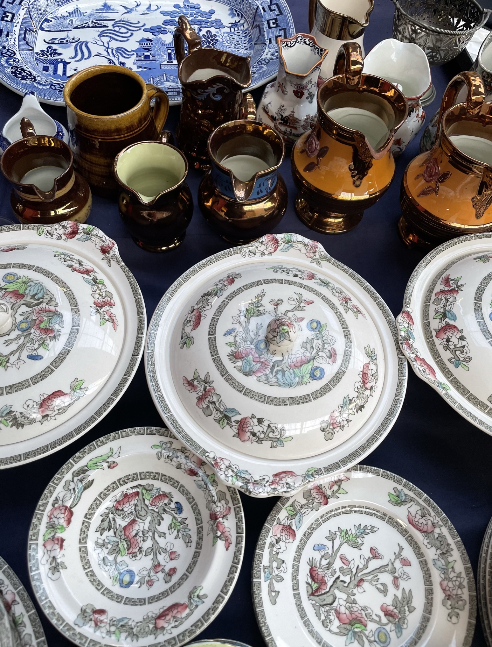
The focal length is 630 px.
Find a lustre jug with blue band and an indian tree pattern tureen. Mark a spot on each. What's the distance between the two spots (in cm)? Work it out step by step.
Lustre jug with blue band: pixel (244, 180), depth ≈ 63.1 cm
Indian tree pattern tureen: pixel (275, 363), depth ≈ 52.1 cm
Difference in the image plane ≈ 17.8 cm
Depth difference = 63.1 - 52.1 = 11.0 cm
Total distance = √(difference in the image plane² + depth difference²) = √(17.8² + 11.0²) = 20.9 cm
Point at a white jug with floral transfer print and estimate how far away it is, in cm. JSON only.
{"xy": [293, 88], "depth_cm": 65.9}
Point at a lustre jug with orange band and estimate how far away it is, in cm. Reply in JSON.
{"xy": [347, 146], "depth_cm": 58.0}
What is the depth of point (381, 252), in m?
0.690
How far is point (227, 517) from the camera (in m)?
0.511
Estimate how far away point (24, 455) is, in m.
0.510
